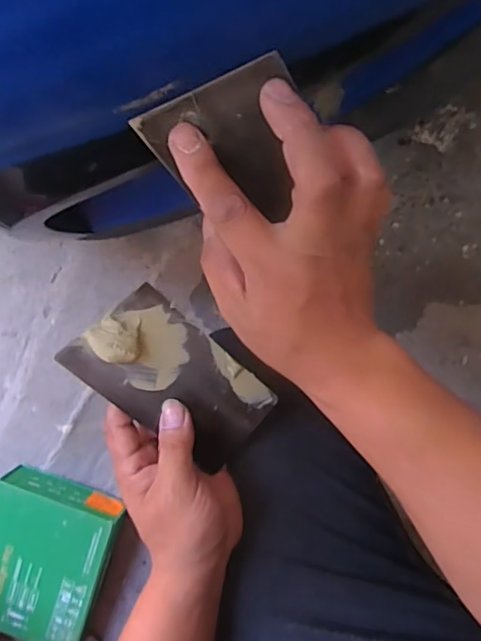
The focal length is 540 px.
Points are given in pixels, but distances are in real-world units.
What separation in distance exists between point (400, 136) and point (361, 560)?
51.4cm

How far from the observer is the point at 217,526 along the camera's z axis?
336 mm

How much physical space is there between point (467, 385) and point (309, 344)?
0.47m

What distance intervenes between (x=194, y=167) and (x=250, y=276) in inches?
2.33

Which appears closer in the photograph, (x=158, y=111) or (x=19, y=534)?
(x=158, y=111)

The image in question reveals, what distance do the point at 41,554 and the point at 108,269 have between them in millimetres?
400

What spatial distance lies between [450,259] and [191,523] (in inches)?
19.23

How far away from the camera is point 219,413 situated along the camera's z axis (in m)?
0.37

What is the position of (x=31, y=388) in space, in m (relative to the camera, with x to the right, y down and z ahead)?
(-0.303, 0.099, 0.779)

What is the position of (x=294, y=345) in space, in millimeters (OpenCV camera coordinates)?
(29, 13, 282)

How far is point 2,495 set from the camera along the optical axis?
712 millimetres

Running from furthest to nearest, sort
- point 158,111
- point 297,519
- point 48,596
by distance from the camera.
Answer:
point 48,596 → point 297,519 → point 158,111

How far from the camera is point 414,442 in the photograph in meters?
0.28

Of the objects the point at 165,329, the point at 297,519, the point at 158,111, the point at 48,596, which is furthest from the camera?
the point at 48,596

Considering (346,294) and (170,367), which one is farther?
(170,367)

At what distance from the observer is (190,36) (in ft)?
0.73

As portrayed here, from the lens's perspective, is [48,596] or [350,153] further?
[48,596]

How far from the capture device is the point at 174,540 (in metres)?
0.33

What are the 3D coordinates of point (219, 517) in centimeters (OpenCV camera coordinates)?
(-1.4, 12.7, 34.0)

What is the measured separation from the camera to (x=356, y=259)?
0.910ft

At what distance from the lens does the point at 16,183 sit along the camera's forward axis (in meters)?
0.39

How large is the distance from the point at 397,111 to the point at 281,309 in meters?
0.32

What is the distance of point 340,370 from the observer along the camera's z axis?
0.28 metres
